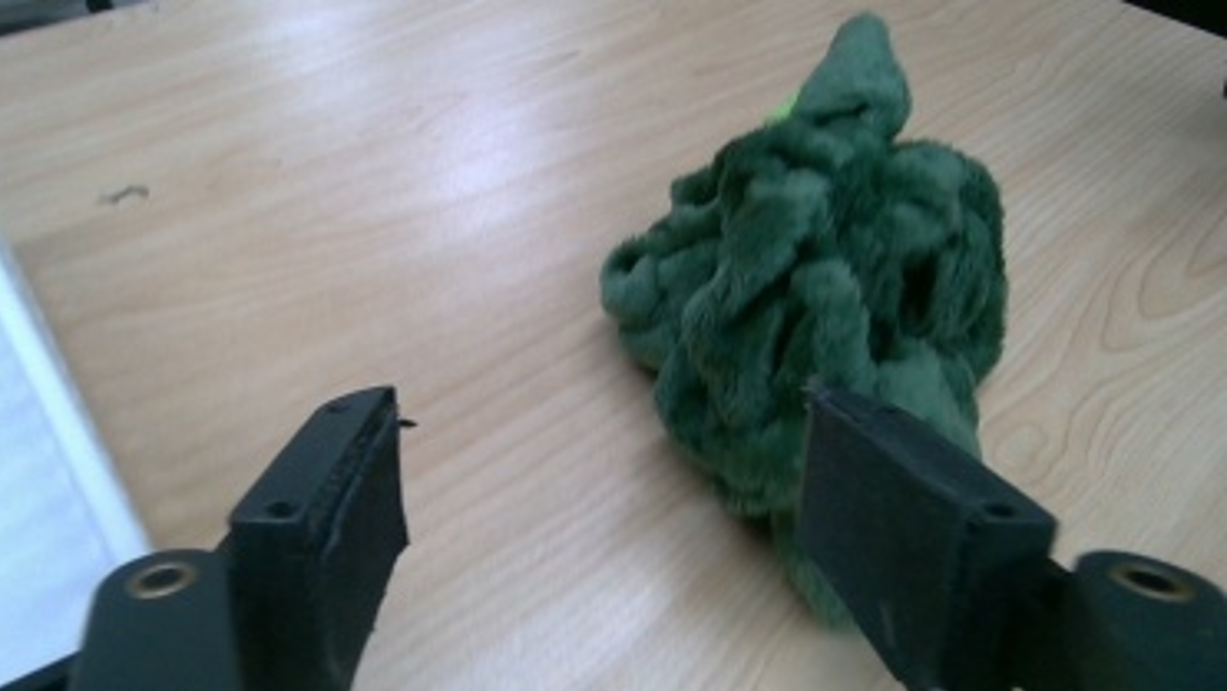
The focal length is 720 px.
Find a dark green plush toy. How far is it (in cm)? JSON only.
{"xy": [815, 269], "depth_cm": 16.0}
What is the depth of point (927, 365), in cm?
17.9
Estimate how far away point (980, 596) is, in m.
0.070
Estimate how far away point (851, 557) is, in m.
0.089
